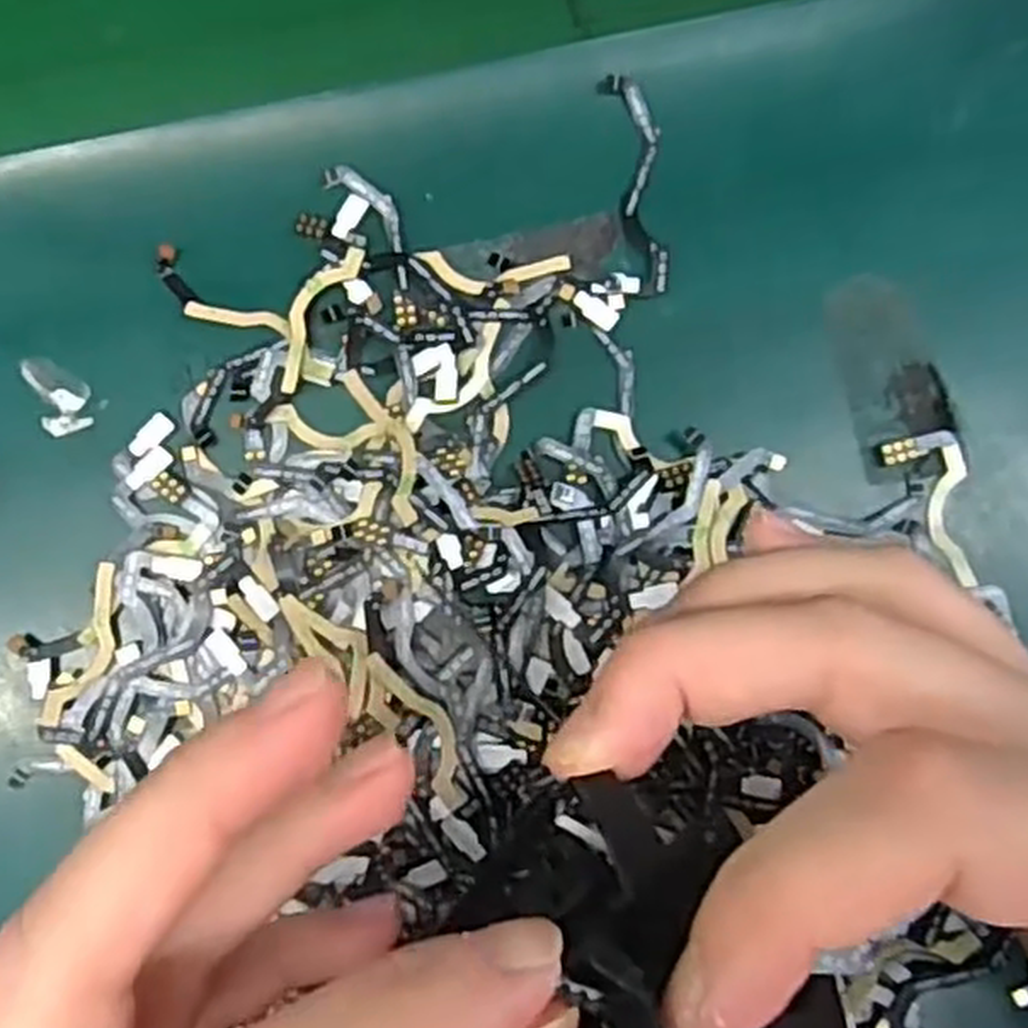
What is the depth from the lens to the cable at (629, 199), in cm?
24.5
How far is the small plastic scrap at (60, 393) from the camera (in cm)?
24.3
